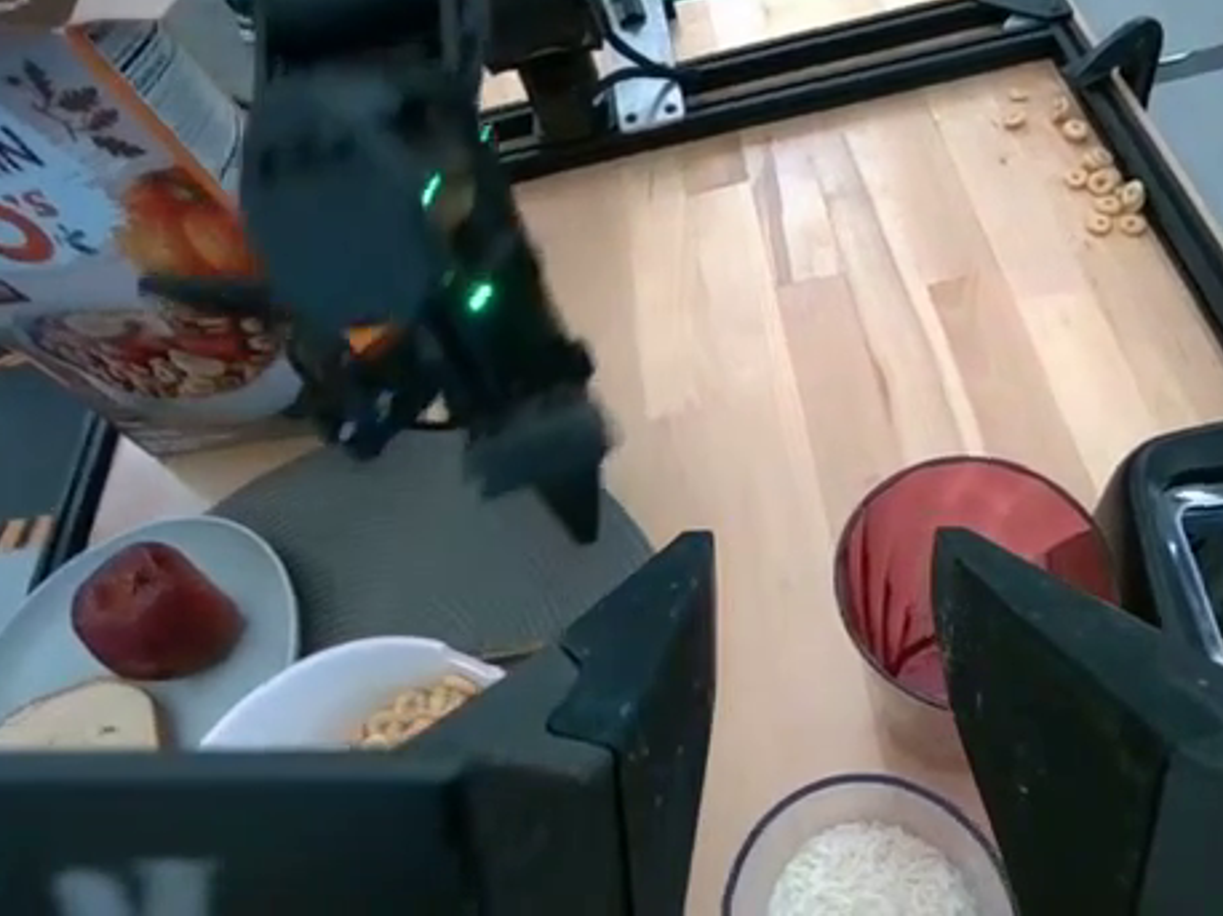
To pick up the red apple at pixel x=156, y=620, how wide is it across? 7.3 centimetres
